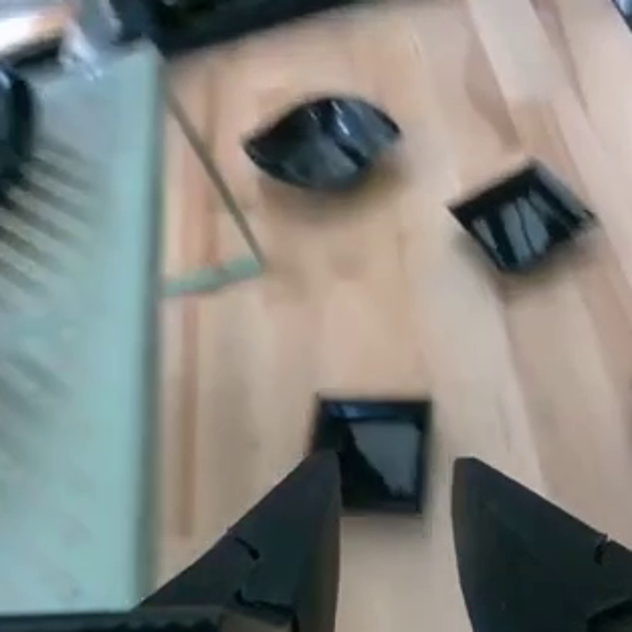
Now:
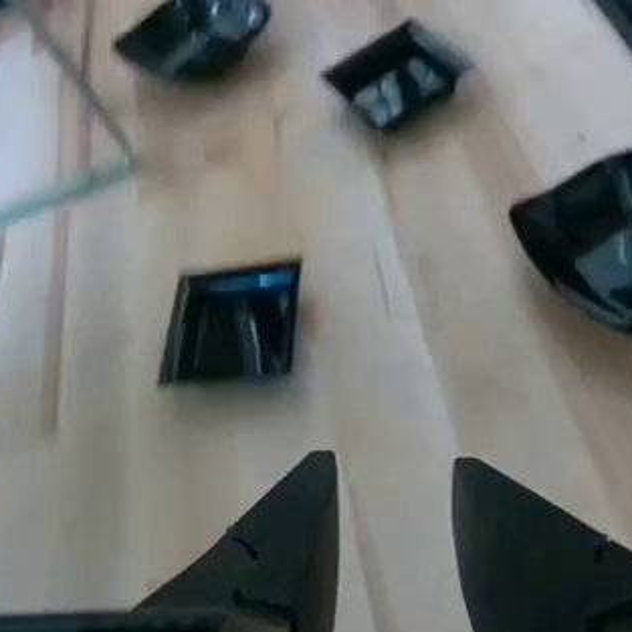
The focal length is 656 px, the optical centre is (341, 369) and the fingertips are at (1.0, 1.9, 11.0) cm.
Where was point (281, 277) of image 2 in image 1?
[411, 413]
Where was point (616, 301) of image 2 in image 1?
out of view
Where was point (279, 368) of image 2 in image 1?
[410, 509]
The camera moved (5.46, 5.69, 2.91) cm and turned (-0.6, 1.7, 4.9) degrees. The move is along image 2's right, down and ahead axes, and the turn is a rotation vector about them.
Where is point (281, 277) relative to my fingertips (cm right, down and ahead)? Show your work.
In image 1: (411, 413)
Lens distortion: small
Without the rotation = (411, 413) rotated by (0.6, -1.7, -4.9) degrees = (395, 401)
Disparity in y = 401 - 277 = 124 px
Pixels from centre = 401 - 369 = 32 px
Depth = (focal length * move down - pixels from centre * move ahead) / disparity = (656 * 5.69 - 32 * 2.91) / 124 = (3732.64 - 93.12) / 124 = 3639.52 / 124 = 29.4 cm
Right of the camera = (x - centre x) * depth / focal length = (281 - 341) * 29.4 / 656 = -2.7 cm
Down from the camera = (y - centre y) * depth / focal length = (277 - 369) * 29.4 / 656 = -4.1 cm
From the fingertips = (right, down, depth) - fingertips = (-2.7, -4.1, 29.4) - (1.0, 1.9, 11.0) = (-3.7, -6.0, 18.4) cm
Would the fingertips close on that exact spot? no
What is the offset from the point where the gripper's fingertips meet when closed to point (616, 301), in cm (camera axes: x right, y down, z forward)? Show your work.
In image 1: out of view, so can't triangulate
Estimated depth ~ 23.8 cm
Right of the camera = (x - centre x) * depth / focal length = (616 - 341) * 23.8 / 656 = 10.0 cm
Down from the camera = (y - centre y) * depth / focal length = (301 - 369) * 23.8 / 656 = -2.5 cm
From the fingertips = (right, down, depth) - fingertips = (10.0, -2.5, 23.8) - (1.0, 1.9, 11.0) = (9.0, -4.4, 12.8) cm
Would the fingertips close on that exact spot? no
